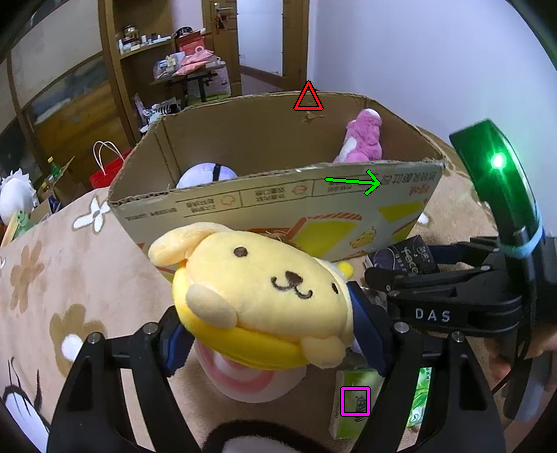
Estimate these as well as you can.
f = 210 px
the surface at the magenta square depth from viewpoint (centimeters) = 9.7
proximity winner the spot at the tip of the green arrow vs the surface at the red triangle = spot at the tip of the green arrow
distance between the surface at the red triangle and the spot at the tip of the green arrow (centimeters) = 14.5
